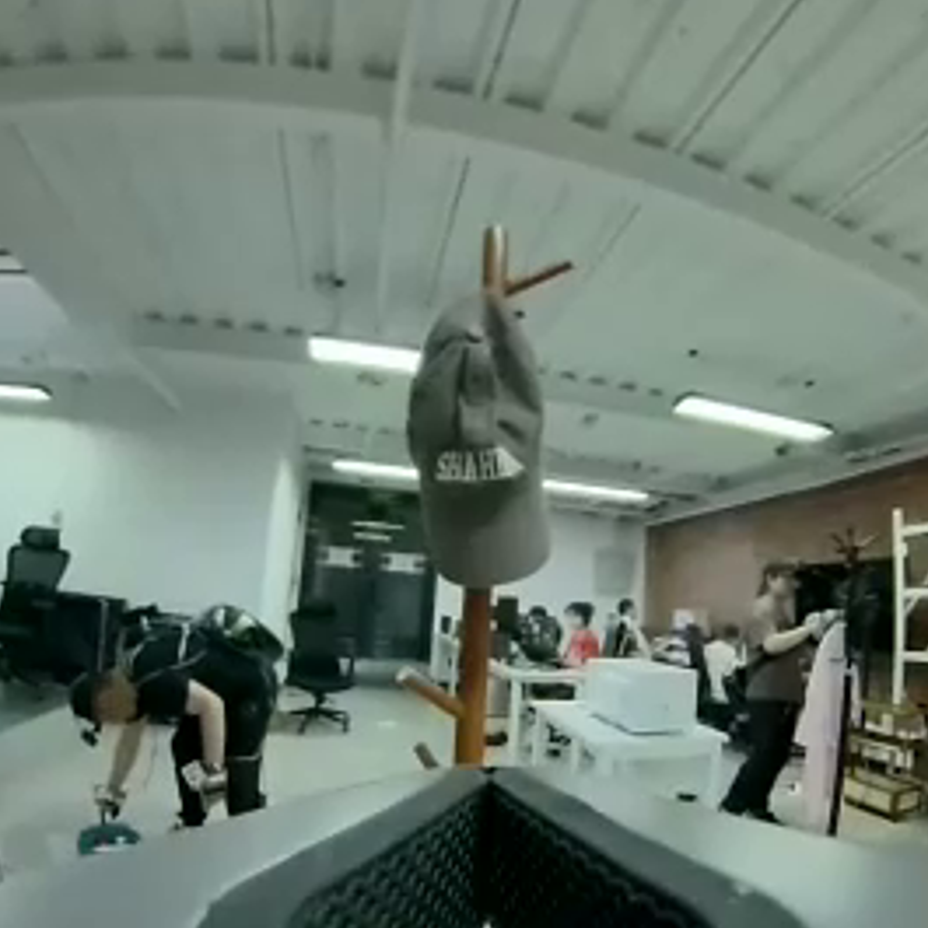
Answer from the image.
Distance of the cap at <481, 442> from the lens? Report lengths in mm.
about 442 mm
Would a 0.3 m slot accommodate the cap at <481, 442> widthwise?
yep
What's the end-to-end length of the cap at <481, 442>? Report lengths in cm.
about 26.2 cm
